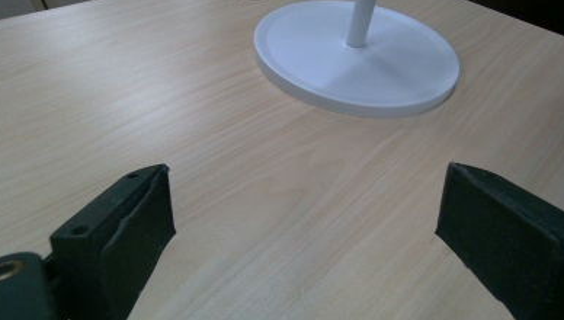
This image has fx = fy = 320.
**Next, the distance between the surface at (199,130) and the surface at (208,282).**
Approximately 11.8 centimetres

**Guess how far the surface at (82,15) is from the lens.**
Approximately 34.5 centimetres

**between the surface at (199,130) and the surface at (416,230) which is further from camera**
The surface at (199,130)

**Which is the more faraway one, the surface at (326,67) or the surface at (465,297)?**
The surface at (326,67)

